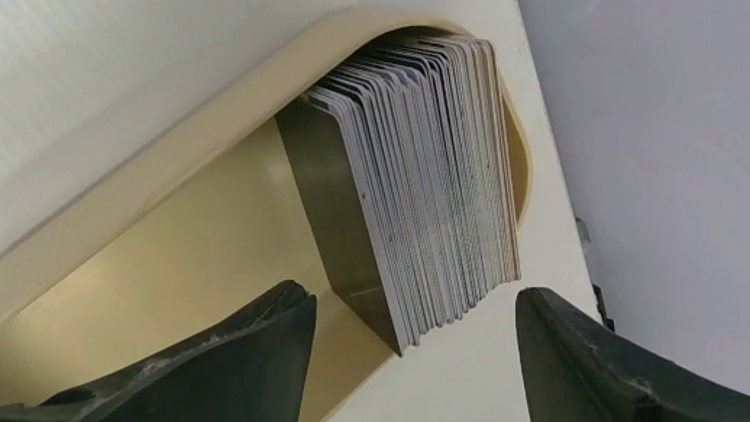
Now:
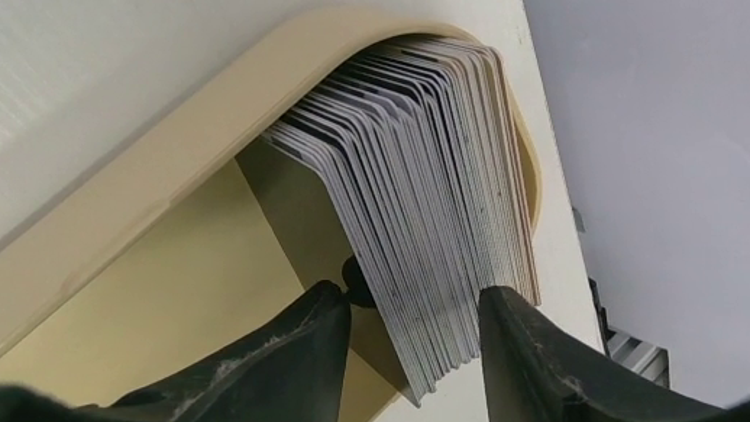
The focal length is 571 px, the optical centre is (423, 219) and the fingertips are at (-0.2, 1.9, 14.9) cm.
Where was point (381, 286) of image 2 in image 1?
[379, 229]
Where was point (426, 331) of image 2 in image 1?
[415, 281]
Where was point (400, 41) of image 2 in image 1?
[415, 34]
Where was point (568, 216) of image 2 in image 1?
[569, 221]
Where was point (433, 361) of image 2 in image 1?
[420, 314]
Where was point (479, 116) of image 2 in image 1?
[474, 94]
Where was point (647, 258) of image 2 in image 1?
[647, 264]
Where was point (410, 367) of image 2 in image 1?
[398, 317]
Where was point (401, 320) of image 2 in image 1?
[395, 266]
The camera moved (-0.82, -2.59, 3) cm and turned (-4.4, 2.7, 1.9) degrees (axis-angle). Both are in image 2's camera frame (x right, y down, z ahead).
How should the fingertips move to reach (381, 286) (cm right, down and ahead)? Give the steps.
Same point in image 1: (379, 229)
Lens distortion: small
With the camera's turn undone = (379, 229) rotated by (4.4, -2.7, -1.9) degrees = (351, 187)
Shift in y = 187 − 286 = -99 px
Pixels from centre = 187 − 219 = -32 px
Depth = (focal length × move down − pixels from centre × move ahead) ÷ shift = (571 × (-2.59) − (-32) × 3) ÷ (-99) = (-1478.89 − (-96)) ÷ (-99) = -1382.89 ÷ (-99) = 14.0 cm
Right of the camera = (x − centre x) × depth ÷ focal length = (381 − 423) × 14.0 ÷ 571 = -1.0 cm
Down from the camera = (y − centre y) × depth ÷ focal length = (286 − 219) × 14.0 ÷ 571 = 1.6 cm
Offset = (right, down, depth) − fingertips = (-1.0, 1.6, 14.0) − (-0.2, 1.9, 14.9) = (-0.8, -0.3, -0.9) cm
Is that point where the fingertips would close? yes
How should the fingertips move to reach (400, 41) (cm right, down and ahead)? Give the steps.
Same point in image 1: (415, 34)
Lens distortion: small
With the camera's turn undone = (415, 34) rotated by (4.4, -2.7, -1.9) degrees = (380, -15)
Shift in y = -15 − 41 = -56 px
Pixels from centre = -15 − 219 = -234 px
Depth = (focal length × move down − pixels from centre × move ahead) ÷ shift = (571 × (-2.59) − (-234) × 3) ÷ (-56) = (-1478.89 − (-702)) ÷ (-56) = -776.89 ÷ (-56) = 13.9 cm
Right of the camera = (x − centre x) × depth ÷ focal length = (400 − 423) × 13.9 ÷ 571 = -0.6 cm
Down from the camera = (y − centre y) × depth ÷ focal length = (41 − 219) × 13.9 ÷ 571 = -4.3 cm
Offset = (right, down, depth) − fingertips = (-0.6, -4.3, 13.9) − (-0.2, 1.9, 14.9) = (-0.4, -6.2, -1.0) cm
Is that point where the fingertips would close? no
